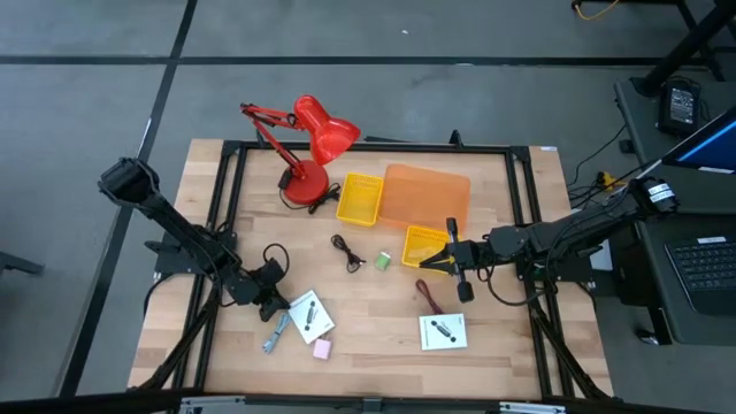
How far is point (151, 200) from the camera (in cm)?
72.7
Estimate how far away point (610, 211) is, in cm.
71.8
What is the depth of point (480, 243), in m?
0.796
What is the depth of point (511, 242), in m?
0.712
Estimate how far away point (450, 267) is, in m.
0.795
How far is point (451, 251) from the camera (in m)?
0.812
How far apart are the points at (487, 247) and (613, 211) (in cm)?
24.9
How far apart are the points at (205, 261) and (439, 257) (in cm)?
53.0
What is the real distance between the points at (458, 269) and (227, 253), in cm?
53.3
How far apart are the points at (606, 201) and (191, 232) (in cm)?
86.0
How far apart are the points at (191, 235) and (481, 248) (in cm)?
62.8
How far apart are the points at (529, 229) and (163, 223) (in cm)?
76.3
